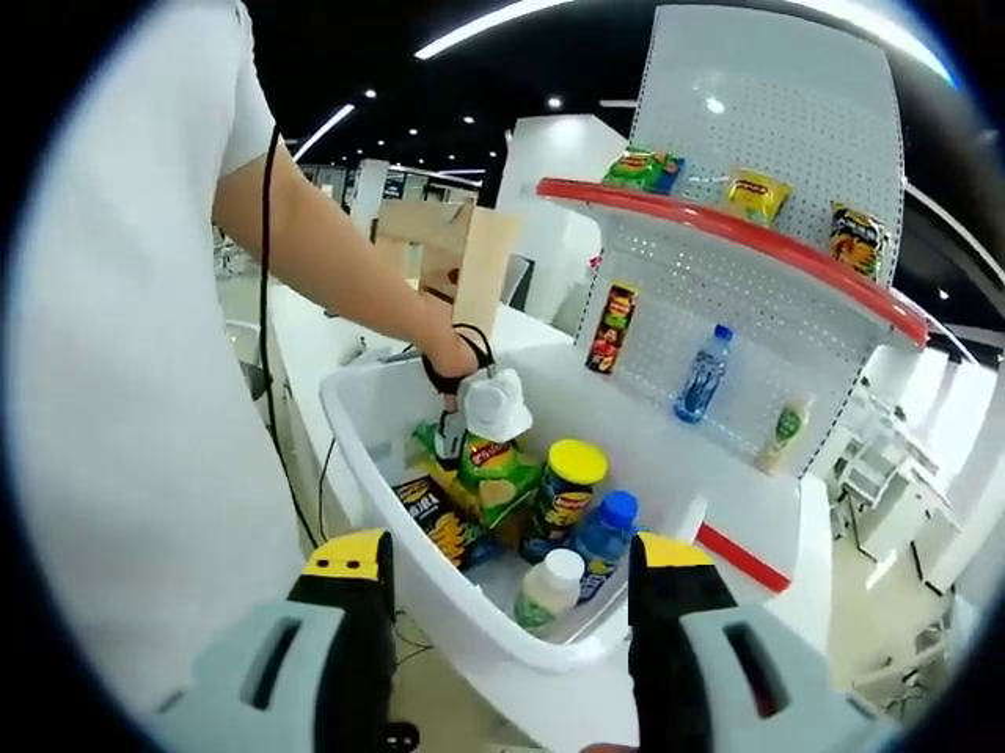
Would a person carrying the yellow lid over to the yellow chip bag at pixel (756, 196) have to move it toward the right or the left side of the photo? Right
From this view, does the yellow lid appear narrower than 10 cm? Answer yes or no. Yes
